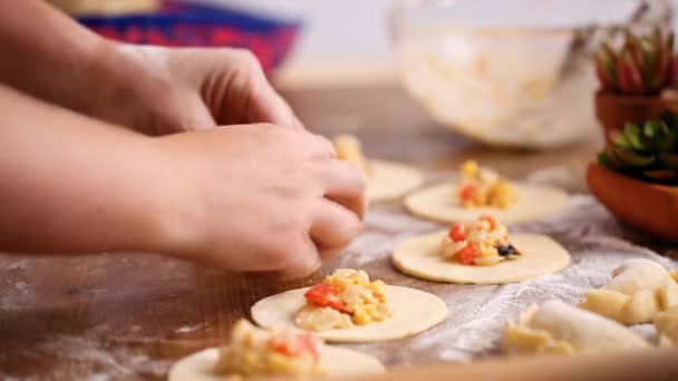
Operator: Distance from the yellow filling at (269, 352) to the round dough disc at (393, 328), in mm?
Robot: Around 94 mm, point to point.
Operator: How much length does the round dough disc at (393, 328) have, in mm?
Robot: Maybe 99 mm.
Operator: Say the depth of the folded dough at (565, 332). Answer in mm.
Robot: The folded dough at (565, 332) sits about 625 mm away.
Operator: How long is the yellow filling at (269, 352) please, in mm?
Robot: close to 43 mm
